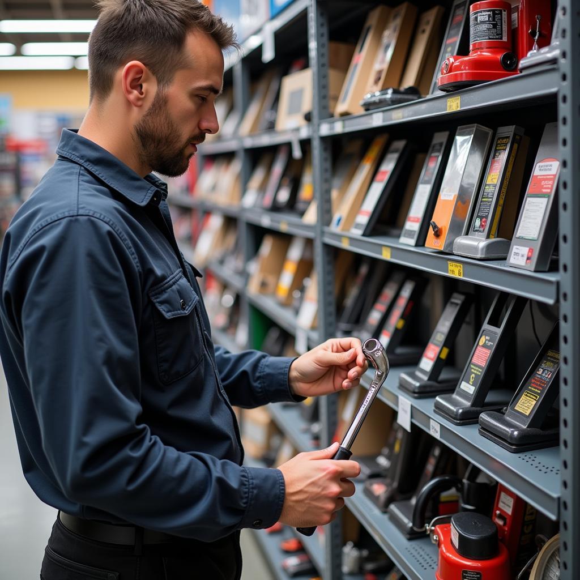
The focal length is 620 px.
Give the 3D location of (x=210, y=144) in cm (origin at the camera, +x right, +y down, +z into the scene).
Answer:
(-58, -106, 453)

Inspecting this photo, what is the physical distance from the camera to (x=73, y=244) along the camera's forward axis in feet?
3.49

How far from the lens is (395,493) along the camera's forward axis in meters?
2.09

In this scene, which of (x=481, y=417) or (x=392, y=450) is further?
(x=392, y=450)

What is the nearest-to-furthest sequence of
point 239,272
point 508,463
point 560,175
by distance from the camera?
point 560,175 → point 508,463 → point 239,272

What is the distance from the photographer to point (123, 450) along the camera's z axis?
3.55 ft

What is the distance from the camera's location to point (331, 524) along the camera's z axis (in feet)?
7.93

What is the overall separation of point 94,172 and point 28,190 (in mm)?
11852

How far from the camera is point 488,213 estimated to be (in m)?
1.52

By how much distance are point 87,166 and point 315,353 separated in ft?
2.57

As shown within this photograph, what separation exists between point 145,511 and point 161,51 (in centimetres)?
91

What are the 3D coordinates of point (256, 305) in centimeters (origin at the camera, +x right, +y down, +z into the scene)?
(-20, 10, 381)

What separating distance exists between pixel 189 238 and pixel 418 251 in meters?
4.86

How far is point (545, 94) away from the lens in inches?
44.9

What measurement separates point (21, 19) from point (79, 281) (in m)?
10.9

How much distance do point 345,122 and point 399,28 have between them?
357mm

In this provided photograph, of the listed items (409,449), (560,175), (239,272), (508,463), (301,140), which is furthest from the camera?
(239,272)

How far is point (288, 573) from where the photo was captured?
2879mm

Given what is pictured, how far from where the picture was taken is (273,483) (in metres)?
1.24

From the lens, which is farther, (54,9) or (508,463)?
(54,9)

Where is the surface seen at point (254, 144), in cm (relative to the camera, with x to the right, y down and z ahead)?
(-20, -80, 343)

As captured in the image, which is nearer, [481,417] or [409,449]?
[481,417]

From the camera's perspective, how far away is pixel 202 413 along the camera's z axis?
132 centimetres
